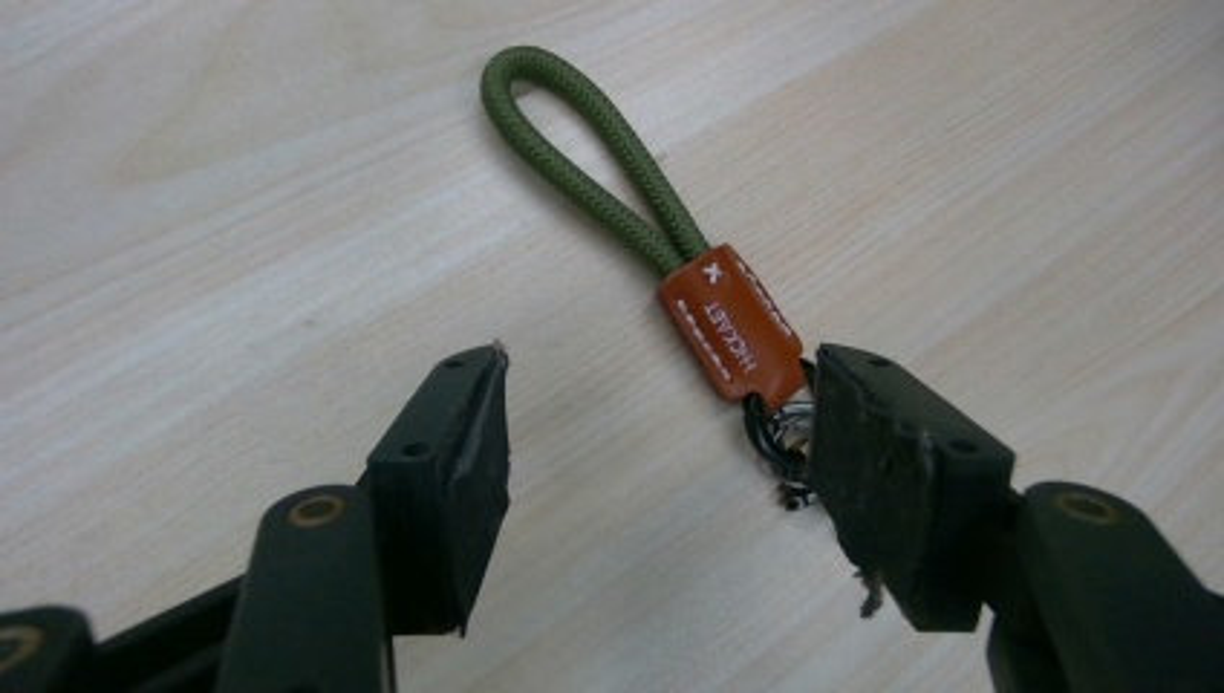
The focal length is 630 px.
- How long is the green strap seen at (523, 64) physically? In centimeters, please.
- 6.5 centimeters.
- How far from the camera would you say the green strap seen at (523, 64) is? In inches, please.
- 5.8 inches.
